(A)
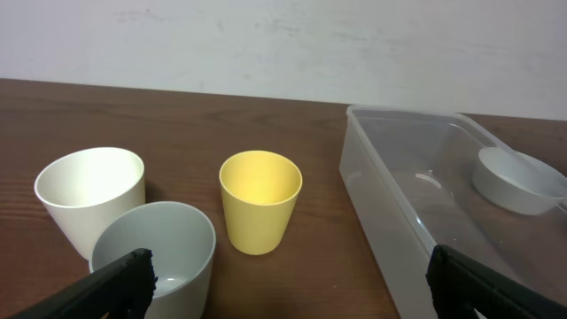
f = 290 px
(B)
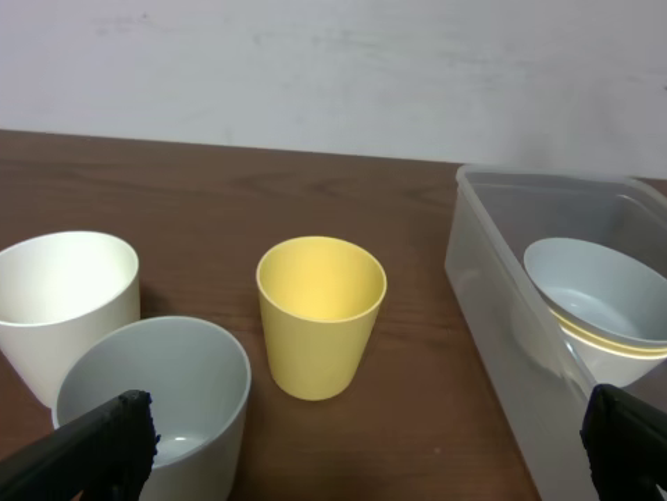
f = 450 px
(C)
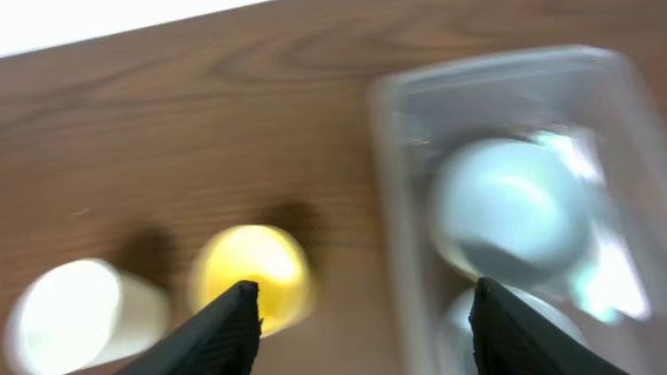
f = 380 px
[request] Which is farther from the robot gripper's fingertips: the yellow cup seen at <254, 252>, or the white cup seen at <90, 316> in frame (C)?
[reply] white cup
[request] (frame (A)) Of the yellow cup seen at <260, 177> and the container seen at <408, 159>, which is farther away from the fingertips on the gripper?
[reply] container
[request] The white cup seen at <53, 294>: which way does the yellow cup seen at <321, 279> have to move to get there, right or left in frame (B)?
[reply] left
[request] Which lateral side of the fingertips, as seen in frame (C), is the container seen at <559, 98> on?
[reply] right
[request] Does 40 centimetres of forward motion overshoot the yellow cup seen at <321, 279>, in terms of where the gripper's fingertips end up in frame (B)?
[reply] Yes.
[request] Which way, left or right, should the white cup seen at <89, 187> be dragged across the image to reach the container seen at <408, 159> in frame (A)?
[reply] right
